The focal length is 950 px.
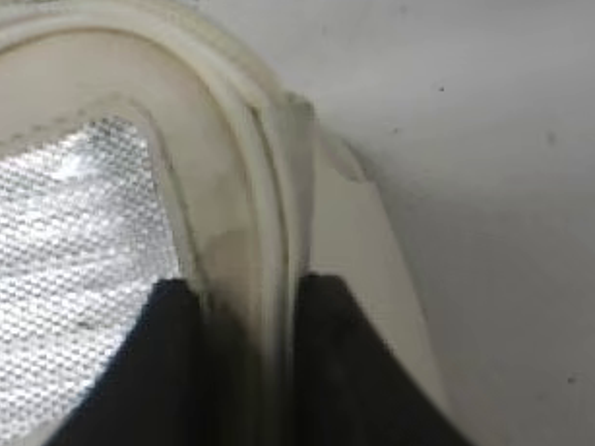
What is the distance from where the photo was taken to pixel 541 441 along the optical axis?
0.211 m

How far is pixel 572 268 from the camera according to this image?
21.1 centimetres

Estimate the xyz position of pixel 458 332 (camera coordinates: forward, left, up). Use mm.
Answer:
(217, -36, -24)

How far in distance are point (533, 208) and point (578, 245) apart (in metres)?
0.012

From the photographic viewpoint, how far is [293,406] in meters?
0.108

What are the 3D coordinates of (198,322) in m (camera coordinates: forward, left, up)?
(0.108, 0.011, -0.011)

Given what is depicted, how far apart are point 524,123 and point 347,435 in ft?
0.471

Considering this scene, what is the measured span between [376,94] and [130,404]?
0.147m

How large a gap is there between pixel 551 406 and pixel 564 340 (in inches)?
0.57

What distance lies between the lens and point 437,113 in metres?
0.220

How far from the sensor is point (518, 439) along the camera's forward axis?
21.2 centimetres

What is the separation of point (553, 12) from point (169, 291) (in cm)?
13.5

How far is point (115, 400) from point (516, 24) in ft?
0.512

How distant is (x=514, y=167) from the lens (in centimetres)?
21.5

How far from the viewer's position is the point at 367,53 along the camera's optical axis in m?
0.225

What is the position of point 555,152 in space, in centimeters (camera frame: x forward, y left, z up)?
(21.3, -5.7, 1.6)

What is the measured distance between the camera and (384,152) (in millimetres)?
223

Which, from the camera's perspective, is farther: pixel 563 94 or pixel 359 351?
pixel 563 94

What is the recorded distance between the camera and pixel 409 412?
8.9 cm

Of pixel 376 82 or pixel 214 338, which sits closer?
pixel 214 338
